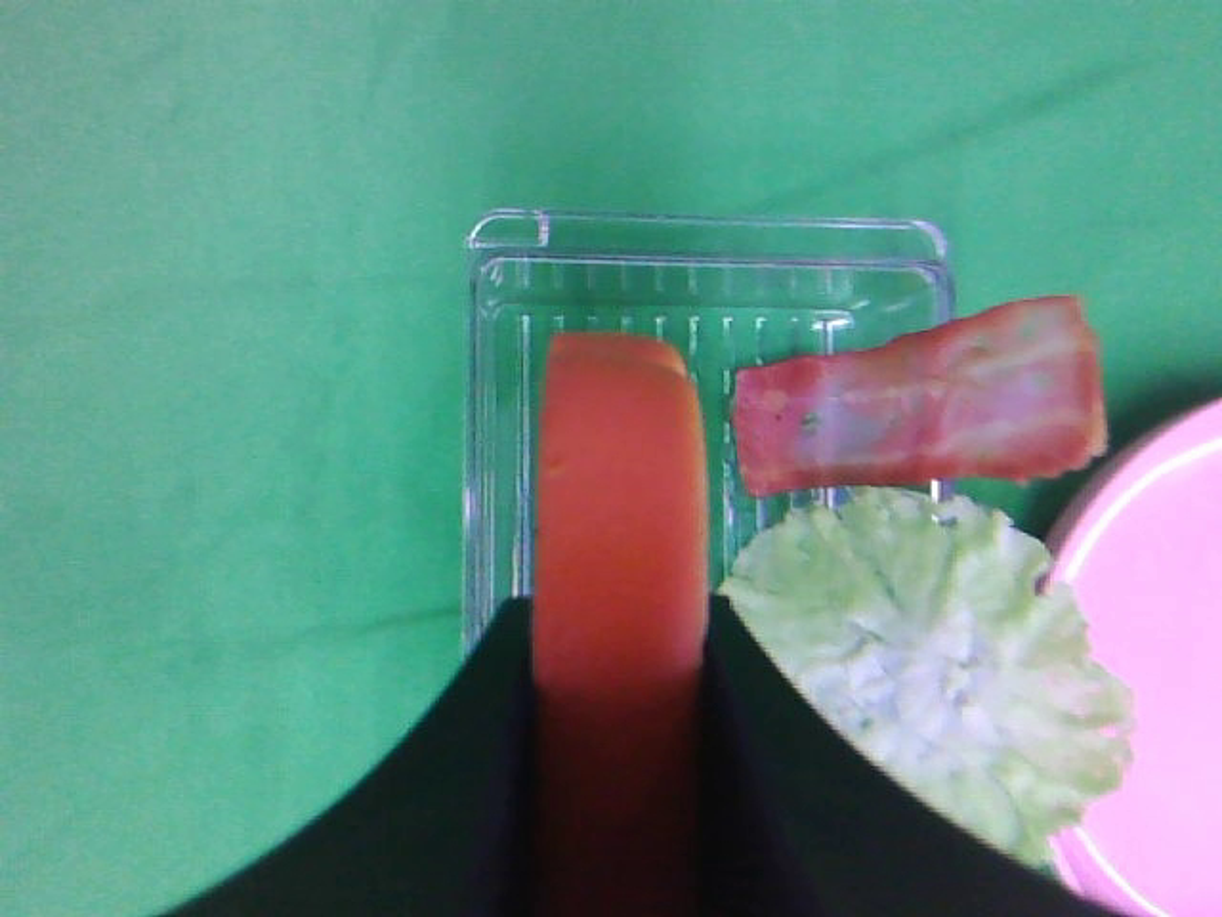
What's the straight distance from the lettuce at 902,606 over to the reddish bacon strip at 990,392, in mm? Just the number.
66
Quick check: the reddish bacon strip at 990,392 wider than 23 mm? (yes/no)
yes
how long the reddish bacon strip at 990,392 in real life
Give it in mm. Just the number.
107
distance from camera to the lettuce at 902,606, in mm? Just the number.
265
